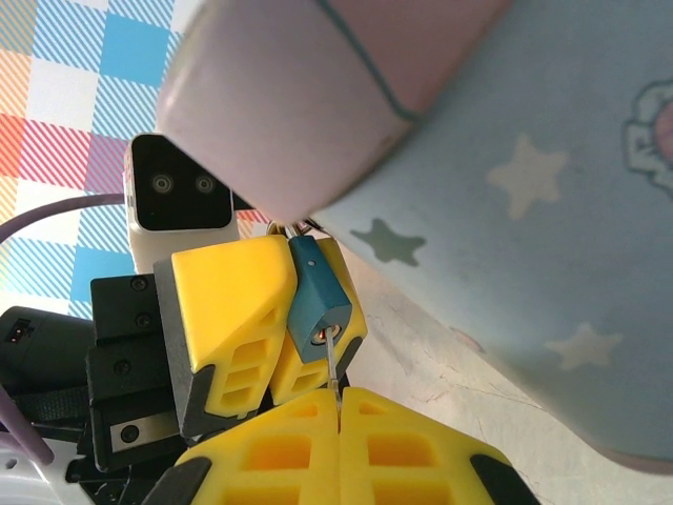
Distance of the small blue padlock @ [318, 299] from the lens in cm? Return JSON.

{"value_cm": 9.9}

Camera-to-thin key @ [330, 356] range in cm? Return JSON.

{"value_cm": 11.1}

What distance is there between the small blue padlock @ [318, 299] and the point at [100, 157] in cm? Return JSON.

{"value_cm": 64.6}

Is the camera more than 8.3 cm away from the point at [235, 222]? Return JSON.

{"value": true}

how much deeper in the frame is the point at [20, 478] than the point at [502, 430]
Answer in cm. Return JSON.

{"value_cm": 7.3}

how far away is the point at [335, 408] from the camera in this shot
Answer in cm. Return JSON.

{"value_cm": 7.9}

In this image, which is closer: the point at [100, 157] or the point at [170, 186]? Return JSON.

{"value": "point at [170, 186]"}

